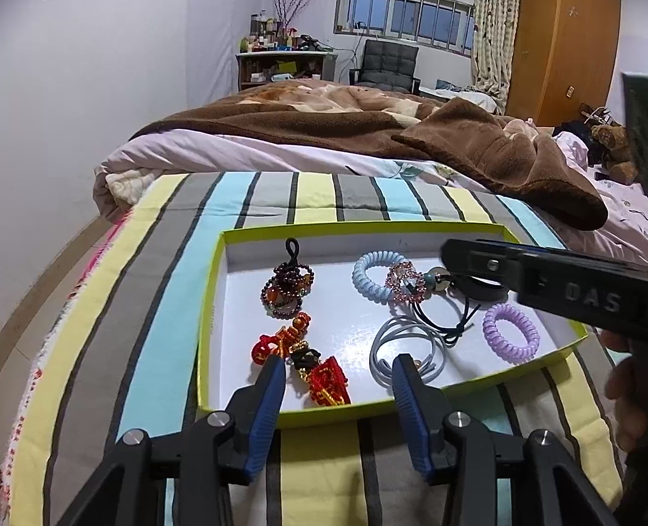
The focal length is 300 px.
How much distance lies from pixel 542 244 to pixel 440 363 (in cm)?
26.5

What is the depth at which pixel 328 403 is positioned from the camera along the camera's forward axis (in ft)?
0.47

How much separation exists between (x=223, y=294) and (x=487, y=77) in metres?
2.67

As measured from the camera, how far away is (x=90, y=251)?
1.03 meters

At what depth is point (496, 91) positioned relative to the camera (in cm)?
183.8

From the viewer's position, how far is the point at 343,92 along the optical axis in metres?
1.07

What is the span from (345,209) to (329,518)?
28.3 cm

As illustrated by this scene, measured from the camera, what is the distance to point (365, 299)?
223 mm

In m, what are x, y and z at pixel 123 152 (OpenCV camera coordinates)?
(-0.446, -0.254, 0.519)

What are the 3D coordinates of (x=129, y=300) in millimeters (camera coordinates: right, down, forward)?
(-163, 28, 208)

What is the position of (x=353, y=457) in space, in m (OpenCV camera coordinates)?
(0.015, 0.105, 0.136)

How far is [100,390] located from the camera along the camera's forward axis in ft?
0.47

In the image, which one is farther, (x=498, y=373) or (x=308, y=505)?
(x=498, y=373)

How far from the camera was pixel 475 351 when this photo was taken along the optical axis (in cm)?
19.0

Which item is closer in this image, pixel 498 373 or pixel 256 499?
pixel 256 499

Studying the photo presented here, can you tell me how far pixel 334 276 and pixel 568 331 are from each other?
211 millimetres

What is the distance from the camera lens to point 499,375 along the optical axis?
0.478 feet

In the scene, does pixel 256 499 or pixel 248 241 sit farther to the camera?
pixel 248 241

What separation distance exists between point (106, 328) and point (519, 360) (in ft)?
1.05

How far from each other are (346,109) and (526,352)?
0.85m

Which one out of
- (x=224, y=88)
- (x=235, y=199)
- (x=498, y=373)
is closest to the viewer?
(x=498, y=373)

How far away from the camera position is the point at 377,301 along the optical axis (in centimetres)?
22.1

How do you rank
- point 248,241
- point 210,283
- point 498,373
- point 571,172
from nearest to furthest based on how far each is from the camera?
point 498,373
point 210,283
point 248,241
point 571,172
